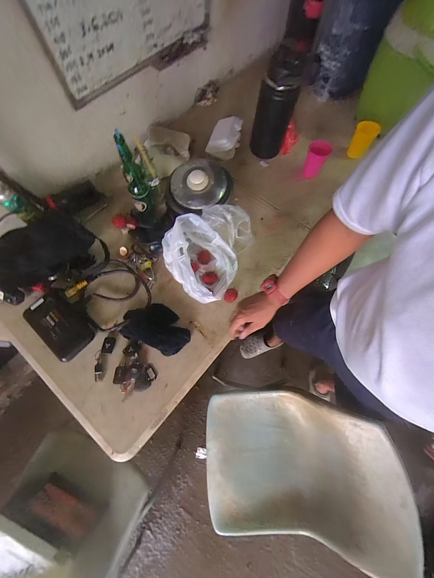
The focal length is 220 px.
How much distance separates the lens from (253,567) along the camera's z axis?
102.5cm

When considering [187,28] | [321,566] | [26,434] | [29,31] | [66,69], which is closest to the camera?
[29,31]

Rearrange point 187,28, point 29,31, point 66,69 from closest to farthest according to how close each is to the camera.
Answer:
1. point 29,31
2. point 66,69
3. point 187,28

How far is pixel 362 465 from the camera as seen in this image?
0.628 m

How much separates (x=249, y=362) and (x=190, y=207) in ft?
3.143

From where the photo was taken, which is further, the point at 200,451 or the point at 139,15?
the point at 200,451

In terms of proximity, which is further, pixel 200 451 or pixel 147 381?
pixel 200 451

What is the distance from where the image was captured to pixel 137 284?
0.699 m

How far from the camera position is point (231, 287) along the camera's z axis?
691 millimetres

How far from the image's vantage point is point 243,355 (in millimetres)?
1296

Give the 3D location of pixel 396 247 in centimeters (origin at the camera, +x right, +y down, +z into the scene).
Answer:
(20.5, -4.8, 24.9)

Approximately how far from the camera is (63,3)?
48.9cm

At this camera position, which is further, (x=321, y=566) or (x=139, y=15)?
(x=321, y=566)

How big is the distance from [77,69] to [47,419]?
1.770 metres

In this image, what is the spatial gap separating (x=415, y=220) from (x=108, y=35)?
34.53 inches

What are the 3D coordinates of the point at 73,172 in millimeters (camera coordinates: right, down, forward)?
(-510, -415, 777)

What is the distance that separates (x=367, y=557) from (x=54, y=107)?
147.0cm

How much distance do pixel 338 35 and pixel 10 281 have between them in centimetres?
135.9

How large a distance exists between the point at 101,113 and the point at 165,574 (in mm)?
1929

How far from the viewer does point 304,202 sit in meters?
0.827

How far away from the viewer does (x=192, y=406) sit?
122.5cm

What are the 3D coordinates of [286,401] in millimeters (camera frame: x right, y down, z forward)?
(270, 439, 852)

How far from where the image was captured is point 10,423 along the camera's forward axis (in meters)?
1.262
